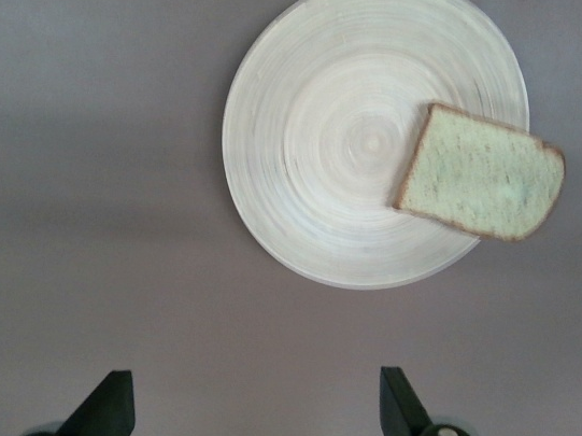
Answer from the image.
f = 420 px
Prompt: With the bread as the reference, is the plate seen at (336, 85) down or up on screen?
Response: Up.

Prompt: Would you say my fingertips are to the left of the bread? Write 1 for yes and 0 for no.
Response: 1

Prompt: For a robot that picked up the plate seen at (336, 85), which way would it carry it to reach the bread, left or right in the frame?
Response: Right.

Prompt: Picture the gripper moving 4.2 inches forward the way it points: would its fingertips end up past the bread? Write 1 for yes and 0 for no.
Response: 0

